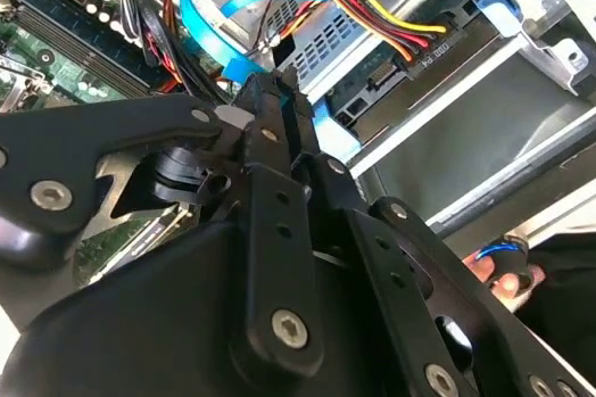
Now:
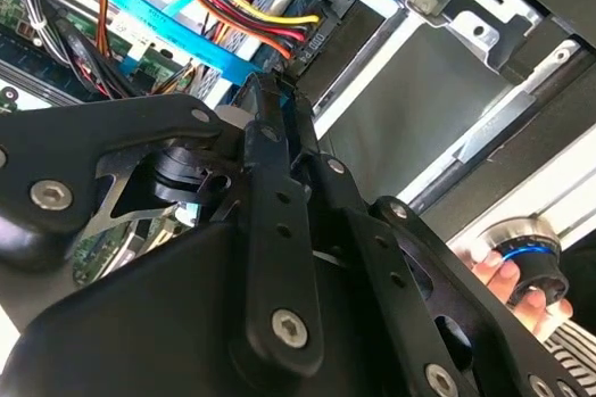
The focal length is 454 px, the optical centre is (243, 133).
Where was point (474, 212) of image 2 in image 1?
[535, 210]
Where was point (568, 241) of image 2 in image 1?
[534, 241]
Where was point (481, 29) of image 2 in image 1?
[575, 55]
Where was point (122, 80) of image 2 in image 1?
[188, 58]
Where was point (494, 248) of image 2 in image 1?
hidden
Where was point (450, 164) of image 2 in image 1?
[523, 167]
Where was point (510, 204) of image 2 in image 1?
hidden
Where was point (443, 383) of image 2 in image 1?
on the gripper
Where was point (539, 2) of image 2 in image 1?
out of view
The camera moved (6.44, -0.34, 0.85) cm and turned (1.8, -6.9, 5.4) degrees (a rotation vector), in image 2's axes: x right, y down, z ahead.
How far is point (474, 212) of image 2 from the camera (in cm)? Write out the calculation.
In image 1: (535, 210)
Lens distortion: small
Corrected for the turn = (535, 210) rotated by (-1.8, 6.9, -5.4) degrees = (629, 199)
Shift in x = 629 - 474 = 155 px
Pixels from centre = 629 - 243 = 386 px
Depth = (focal length * move right - pixels from centre * move ahead) / shift = (454 * 6.44 - 386 * 0.85) / 155 = (2923.76 - 328.1) / 155 = 2595.66 / 155 = 16.7 cm
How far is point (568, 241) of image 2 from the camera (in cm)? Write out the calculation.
In image 1: (534, 241)
Lens distortion: small
Corrected for the turn = (534, 241) rotated by (-1.8, 6.9, -5.4) degrees = (632, 234)
Shift in x = 632 - 568 = 64 px
Pixels from centre = 632 - 243 = 389 px
Depth = (focal length * move right - pixels from centre * move ahead) / shift = (454 * 6.44 - 389 * 0.85) / 64 = (2923.76 - 330.65) / 64 = 2593.11 / 64 = 40.5 cm
